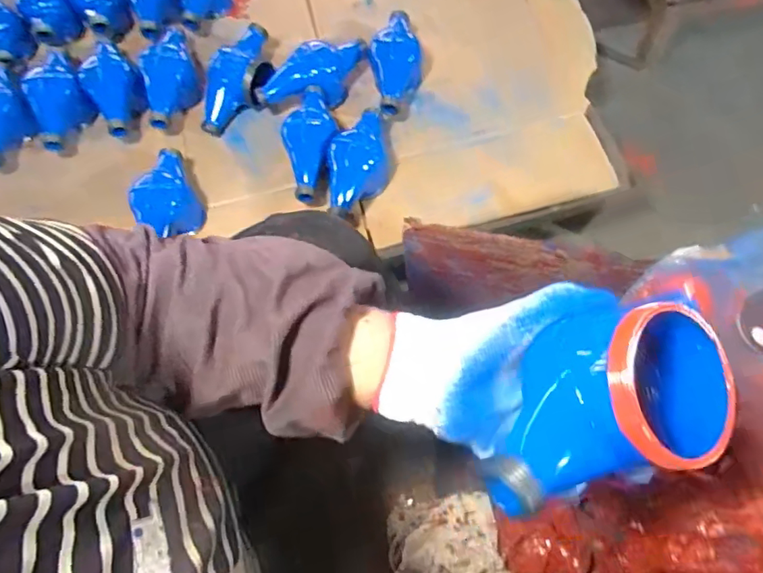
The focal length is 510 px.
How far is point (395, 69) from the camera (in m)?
0.785
